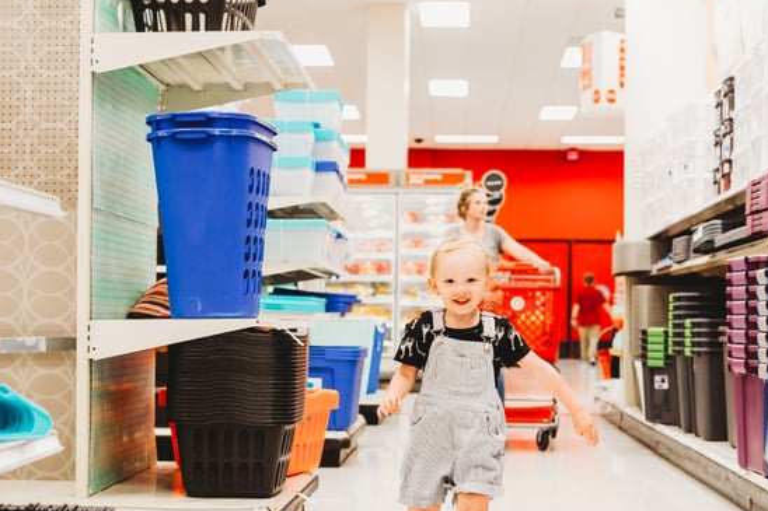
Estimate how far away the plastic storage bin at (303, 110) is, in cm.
468.8
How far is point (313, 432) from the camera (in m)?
3.729
